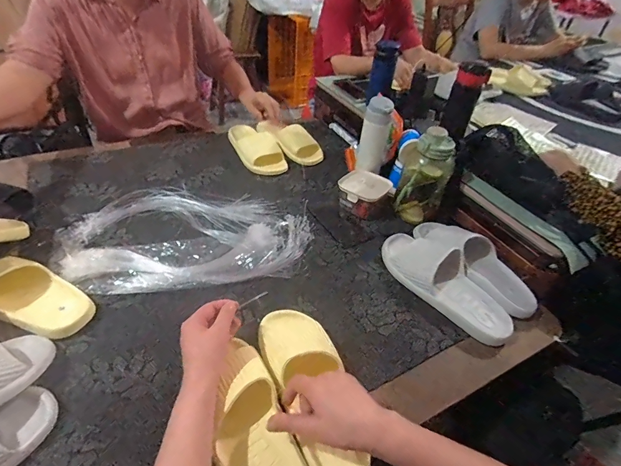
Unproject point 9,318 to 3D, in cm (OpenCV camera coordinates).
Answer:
(-47.0, 13.4, 54.5)

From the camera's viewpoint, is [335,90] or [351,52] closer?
[335,90]

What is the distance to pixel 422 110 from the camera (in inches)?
39.56

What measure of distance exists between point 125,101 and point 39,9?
266mm

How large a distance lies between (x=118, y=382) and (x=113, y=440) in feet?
0.266

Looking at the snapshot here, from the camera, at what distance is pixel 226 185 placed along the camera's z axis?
924 millimetres

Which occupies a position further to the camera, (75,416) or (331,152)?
(331,152)

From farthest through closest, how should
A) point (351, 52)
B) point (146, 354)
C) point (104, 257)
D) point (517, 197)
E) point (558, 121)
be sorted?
point (351, 52)
point (558, 121)
point (517, 197)
point (104, 257)
point (146, 354)

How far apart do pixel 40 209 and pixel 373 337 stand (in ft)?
2.461

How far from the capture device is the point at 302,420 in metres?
0.401

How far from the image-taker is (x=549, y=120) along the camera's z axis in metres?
1.071

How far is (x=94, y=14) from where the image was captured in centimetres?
93.6

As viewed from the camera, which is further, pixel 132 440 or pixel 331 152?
pixel 331 152

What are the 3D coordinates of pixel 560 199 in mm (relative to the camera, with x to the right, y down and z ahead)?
(511, -68, 712)

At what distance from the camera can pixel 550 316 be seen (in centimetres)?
67.6

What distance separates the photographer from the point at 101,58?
38.37 inches

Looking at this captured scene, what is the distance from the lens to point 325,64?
4.841 ft

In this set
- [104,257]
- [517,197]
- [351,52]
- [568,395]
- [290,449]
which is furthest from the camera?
[351,52]

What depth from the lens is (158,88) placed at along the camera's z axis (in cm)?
107.4

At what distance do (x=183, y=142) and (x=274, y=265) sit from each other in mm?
575

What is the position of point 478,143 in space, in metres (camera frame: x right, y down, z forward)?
(0.391, -0.208, 0.813)

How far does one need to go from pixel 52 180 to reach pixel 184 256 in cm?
44.2

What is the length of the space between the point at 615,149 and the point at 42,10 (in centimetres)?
163.4
